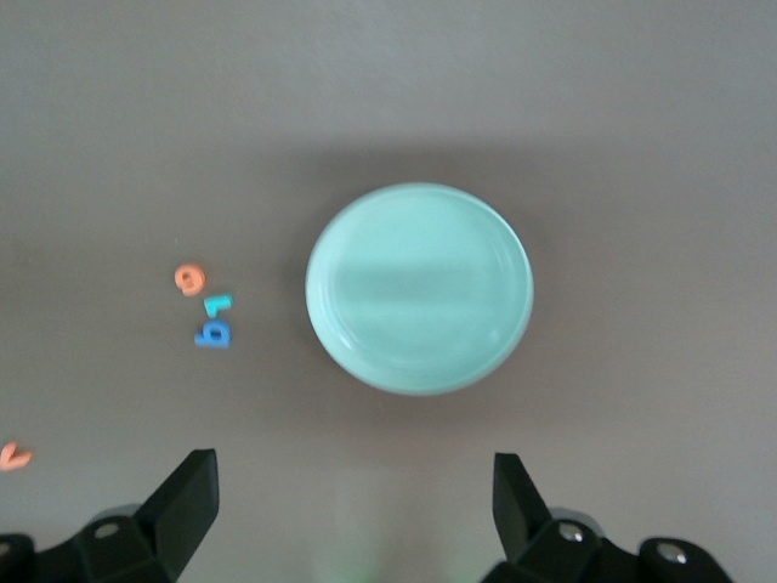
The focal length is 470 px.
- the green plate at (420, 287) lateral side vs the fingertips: right
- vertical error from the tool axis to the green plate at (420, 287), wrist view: up: 3.4 cm
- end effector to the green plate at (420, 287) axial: 27.6 cm
